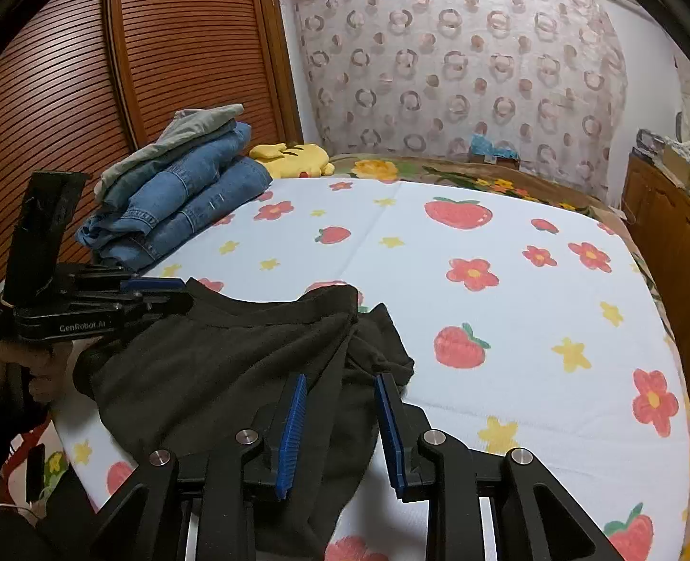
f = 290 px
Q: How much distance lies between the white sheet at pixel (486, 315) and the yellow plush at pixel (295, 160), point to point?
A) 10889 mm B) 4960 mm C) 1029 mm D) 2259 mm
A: C) 1029 mm
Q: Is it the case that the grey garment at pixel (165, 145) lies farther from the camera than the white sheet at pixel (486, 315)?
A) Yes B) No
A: A) Yes
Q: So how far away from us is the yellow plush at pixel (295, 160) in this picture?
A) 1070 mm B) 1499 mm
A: A) 1070 mm
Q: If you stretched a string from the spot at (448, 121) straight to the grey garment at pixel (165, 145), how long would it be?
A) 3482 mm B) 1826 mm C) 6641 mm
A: B) 1826 mm
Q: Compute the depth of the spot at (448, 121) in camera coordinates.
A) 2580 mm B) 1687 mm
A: B) 1687 mm
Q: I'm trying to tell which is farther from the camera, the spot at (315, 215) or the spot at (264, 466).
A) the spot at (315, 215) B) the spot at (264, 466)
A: A) the spot at (315, 215)
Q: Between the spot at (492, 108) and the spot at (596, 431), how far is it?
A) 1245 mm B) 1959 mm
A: B) 1959 mm
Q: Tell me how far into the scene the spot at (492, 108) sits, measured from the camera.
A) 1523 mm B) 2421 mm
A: A) 1523 mm
